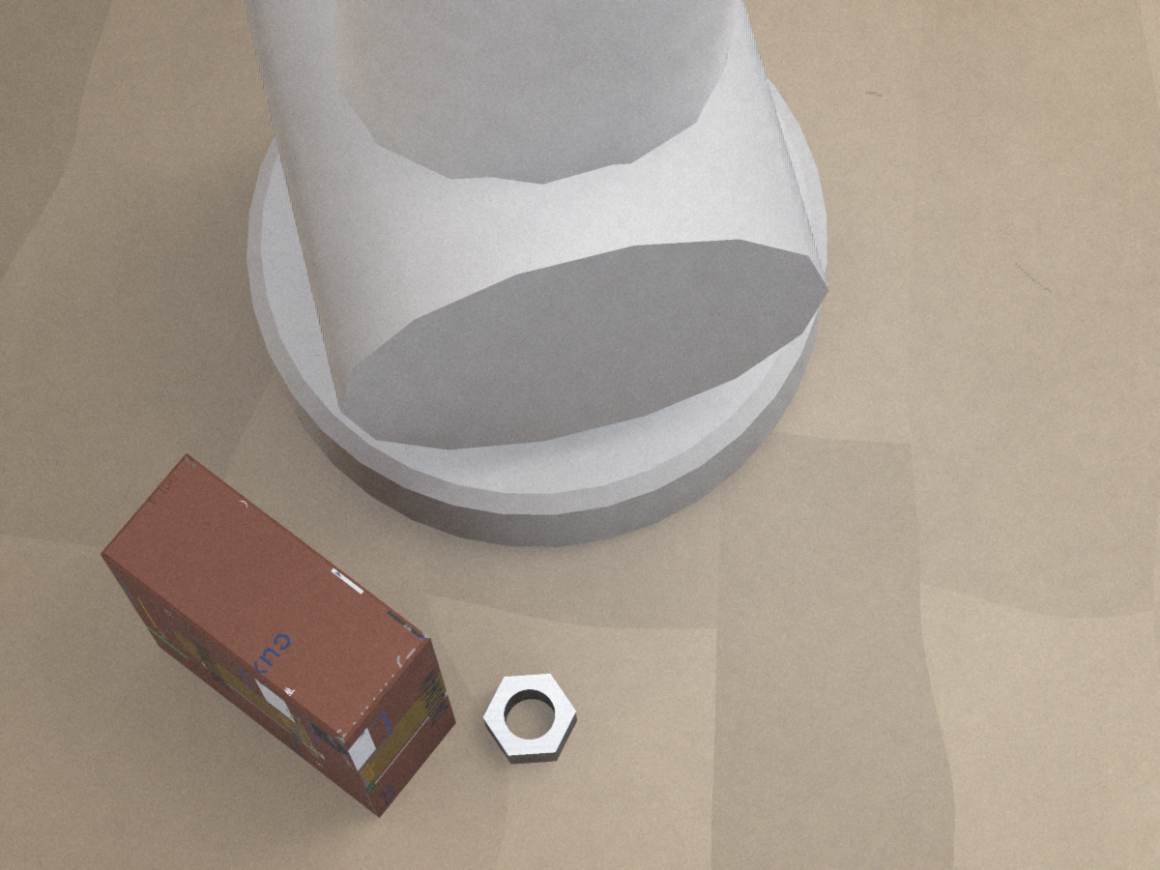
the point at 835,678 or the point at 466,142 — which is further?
the point at 835,678

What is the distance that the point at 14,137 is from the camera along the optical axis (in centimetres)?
79.6

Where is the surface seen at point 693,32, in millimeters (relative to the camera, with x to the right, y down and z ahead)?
(22, -76, 581)

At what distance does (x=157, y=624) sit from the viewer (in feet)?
2.344

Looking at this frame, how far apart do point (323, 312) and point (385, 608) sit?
0.216 feet

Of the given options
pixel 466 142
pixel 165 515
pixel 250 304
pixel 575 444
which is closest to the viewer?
pixel 466 142

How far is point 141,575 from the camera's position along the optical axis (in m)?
0.672

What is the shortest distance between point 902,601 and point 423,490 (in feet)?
0.397

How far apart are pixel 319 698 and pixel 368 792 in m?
0.054

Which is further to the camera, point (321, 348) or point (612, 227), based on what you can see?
point (321, 348)

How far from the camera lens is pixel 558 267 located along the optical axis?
612 mm

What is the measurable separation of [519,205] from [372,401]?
0.066m

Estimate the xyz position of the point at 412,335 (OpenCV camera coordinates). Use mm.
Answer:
(-34, -20, 627)

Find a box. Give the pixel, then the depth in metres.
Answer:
(283,634), 0.667 metres

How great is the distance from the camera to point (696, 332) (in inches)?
26.25

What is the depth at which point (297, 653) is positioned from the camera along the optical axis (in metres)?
0.665

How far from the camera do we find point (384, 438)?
0.682m

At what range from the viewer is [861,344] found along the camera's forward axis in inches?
30.36
